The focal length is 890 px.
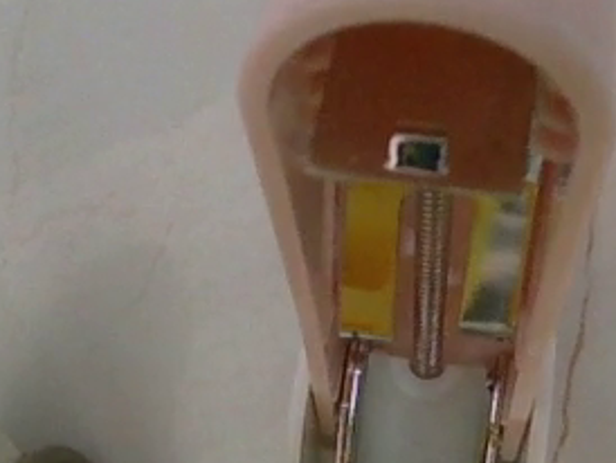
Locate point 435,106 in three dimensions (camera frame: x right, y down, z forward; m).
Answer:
(0.008, -0.008, 0.057)

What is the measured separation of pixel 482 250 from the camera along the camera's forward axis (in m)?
0.07

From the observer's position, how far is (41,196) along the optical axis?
12.4 cm

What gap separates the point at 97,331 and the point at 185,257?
0.052 ft

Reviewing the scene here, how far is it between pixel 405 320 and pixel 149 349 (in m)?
0.05

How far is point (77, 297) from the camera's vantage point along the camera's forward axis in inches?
4.82

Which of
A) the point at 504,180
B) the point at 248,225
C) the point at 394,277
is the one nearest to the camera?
the point at 504,180

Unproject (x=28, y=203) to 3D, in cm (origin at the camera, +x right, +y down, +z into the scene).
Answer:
(-3.7, -0.3, 12.4)

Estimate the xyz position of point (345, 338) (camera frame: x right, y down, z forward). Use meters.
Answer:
(0.004, 0.010, 0.085)

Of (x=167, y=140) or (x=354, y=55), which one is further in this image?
(x=167, y=140)

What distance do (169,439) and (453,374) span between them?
48mm

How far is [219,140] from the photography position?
119 mm

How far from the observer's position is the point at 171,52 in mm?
120

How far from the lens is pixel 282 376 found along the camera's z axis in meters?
0.12

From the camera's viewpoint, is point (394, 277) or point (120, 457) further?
point (120, 457)

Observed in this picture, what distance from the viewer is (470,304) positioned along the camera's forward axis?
3.10 inches

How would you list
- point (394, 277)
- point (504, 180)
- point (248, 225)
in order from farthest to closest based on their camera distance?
1. point (248, 225)
2. point (394, 277)
3. point (504, 180)

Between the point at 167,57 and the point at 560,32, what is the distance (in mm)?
80

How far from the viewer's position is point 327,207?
0.223ft

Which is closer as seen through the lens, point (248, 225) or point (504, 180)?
point (504, 180)

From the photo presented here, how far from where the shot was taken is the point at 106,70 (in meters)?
0.12

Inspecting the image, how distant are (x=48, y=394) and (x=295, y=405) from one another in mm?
35
